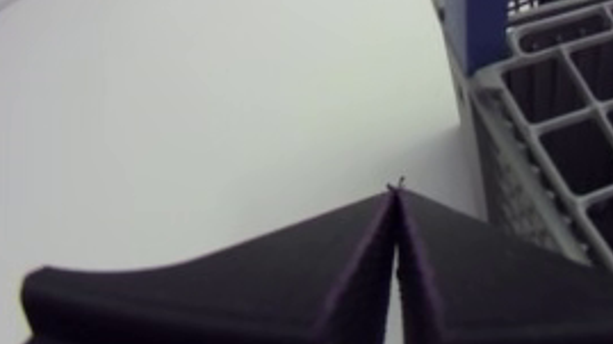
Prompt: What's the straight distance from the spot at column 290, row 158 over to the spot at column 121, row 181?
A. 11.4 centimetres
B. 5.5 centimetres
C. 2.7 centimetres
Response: A

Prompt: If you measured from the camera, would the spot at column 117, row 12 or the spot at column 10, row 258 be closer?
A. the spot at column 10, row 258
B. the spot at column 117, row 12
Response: A

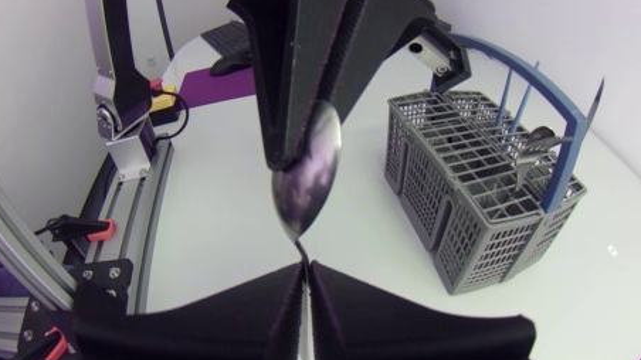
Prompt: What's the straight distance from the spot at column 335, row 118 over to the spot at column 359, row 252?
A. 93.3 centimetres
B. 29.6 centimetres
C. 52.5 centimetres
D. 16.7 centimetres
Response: B

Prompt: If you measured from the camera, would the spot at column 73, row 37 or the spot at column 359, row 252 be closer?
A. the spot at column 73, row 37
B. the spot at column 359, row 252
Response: B

